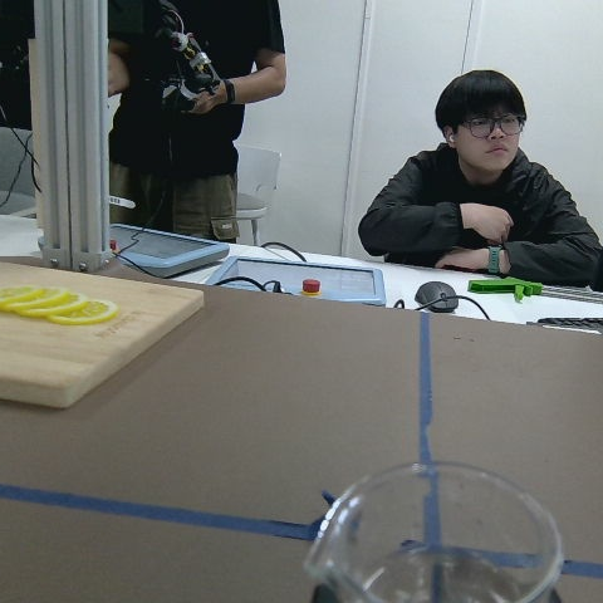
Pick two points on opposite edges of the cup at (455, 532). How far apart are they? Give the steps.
True span ~ 7.6 cm
Edge pixels: (319, 532), (558, 532)
Span in pixels = 558 - 319 = 239 px
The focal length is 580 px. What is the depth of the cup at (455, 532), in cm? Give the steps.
Distance from the camera = focal length * true span / span in pixels = 580 * 7.6 / 239 = 18.4 cm
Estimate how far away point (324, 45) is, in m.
2.398
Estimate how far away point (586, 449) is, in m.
0.413
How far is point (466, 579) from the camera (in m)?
0.169
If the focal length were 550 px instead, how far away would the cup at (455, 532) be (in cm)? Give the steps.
Distance from the camera = focal length * true span / span in pixels = 550 * 7.6 / 239 = 17.5 cm
